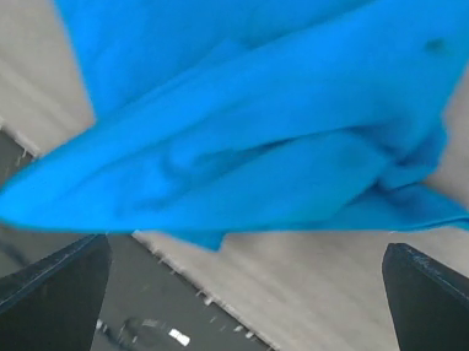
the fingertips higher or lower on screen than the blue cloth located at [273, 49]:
lower
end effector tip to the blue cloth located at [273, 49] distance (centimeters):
12.8
